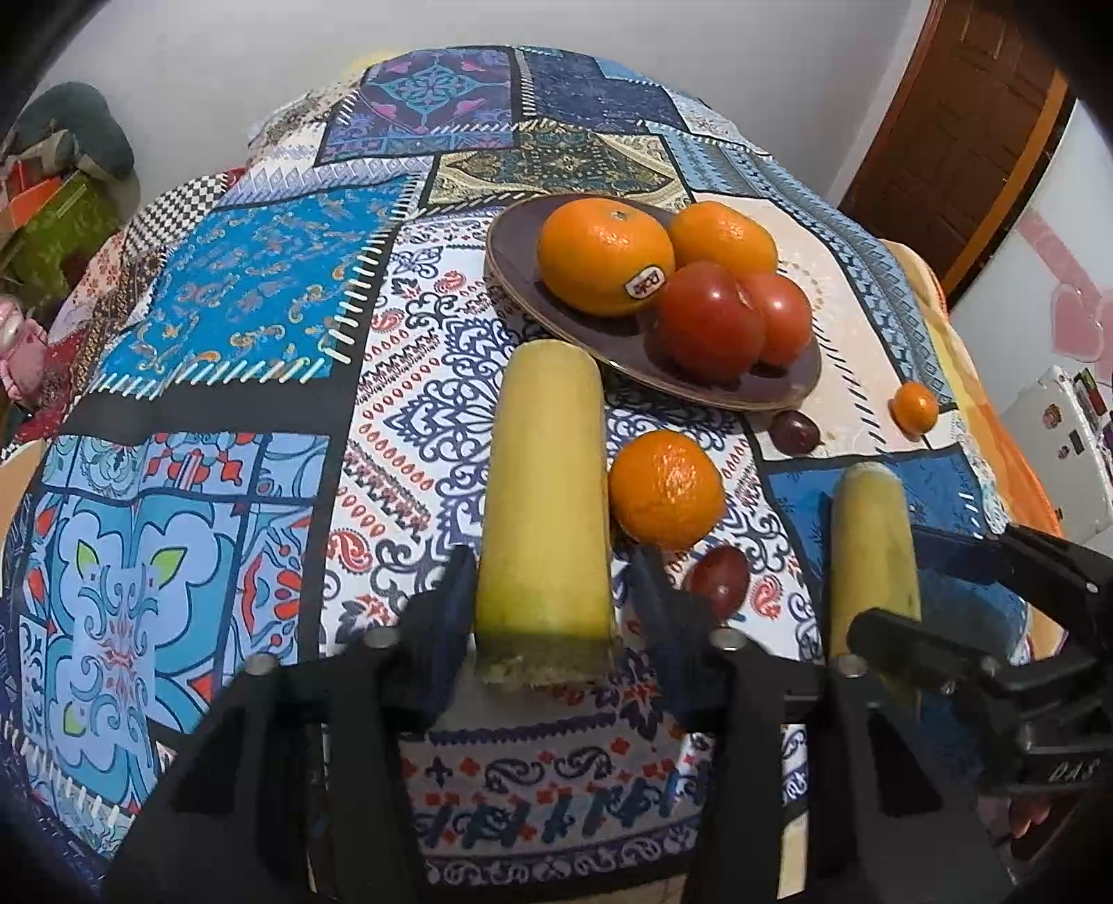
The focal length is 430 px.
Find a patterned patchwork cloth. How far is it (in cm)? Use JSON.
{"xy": [287, 375], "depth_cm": 15.5}
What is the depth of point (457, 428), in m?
0.152
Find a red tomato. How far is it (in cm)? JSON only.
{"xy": [709, 331], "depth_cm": 15.4}
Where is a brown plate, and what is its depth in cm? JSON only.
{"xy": [771, 390], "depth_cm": 18.3}
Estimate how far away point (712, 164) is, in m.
0.377
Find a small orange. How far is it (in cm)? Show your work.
Position in the image: (666, 487)
Endpoints: (627, 443), (700, 538)
Apparent span = √((700 - 627)² + (538 - 443)²) = 120 px
Real span ≈ 3.5 cm
Depth = focal length × real span / apparent span = 430 × 3.5 / 120 = 12.5 cm
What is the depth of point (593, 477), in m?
0.119
